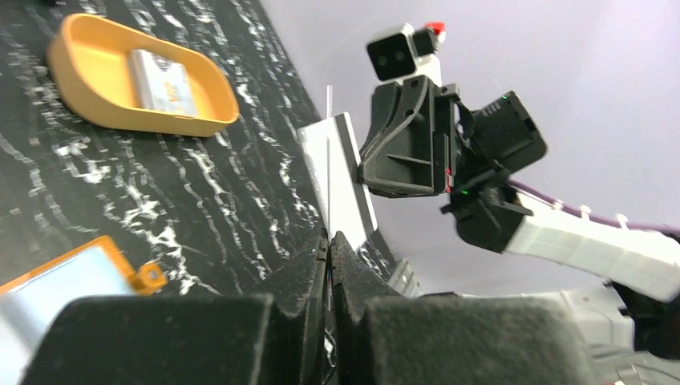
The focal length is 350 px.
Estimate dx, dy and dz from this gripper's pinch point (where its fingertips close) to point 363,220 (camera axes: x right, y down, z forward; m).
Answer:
(0.022, -0.001, 0.083)

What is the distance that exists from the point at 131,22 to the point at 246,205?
264mm

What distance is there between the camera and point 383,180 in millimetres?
246

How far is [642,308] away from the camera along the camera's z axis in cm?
39.1

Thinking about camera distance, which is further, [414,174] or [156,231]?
[156,231]

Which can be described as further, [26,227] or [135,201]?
[135,201]

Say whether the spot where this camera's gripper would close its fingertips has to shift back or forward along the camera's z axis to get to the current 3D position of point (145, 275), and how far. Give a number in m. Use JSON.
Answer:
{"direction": "forward", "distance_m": 0.125}

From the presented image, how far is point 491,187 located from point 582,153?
39.7cm

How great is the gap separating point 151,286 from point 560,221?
40.4 cm

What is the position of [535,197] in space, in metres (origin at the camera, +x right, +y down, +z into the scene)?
(0.232, 0.002, 0.396)

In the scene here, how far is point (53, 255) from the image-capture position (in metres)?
0.252

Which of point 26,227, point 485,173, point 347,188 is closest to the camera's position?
point 347,188

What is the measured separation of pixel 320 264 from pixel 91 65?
0.368m

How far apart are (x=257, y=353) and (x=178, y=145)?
412 millimetres

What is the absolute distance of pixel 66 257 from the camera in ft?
0.832

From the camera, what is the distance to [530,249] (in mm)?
381

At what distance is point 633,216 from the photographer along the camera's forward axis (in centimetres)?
61.8

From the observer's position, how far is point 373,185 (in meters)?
0.245

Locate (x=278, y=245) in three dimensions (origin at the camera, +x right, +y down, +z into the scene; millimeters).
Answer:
(-74, 67, 469)

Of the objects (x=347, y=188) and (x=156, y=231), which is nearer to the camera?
(x=347, y=188)

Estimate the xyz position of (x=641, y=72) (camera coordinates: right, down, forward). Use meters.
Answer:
(0.513, -0.206, 0.571)

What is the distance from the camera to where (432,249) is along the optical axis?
2.560 ft

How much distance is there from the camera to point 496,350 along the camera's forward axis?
0.030 metres

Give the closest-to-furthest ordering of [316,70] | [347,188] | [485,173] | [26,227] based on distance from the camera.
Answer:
1. [347,188]
2. [26,227]
3. [485,173]
4. [316,70]

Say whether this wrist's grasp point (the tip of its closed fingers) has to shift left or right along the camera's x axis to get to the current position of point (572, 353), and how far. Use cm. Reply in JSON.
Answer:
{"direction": "right", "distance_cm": 2.3}

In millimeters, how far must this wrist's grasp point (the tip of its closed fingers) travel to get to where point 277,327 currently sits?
109

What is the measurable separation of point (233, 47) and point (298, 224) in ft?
1.078
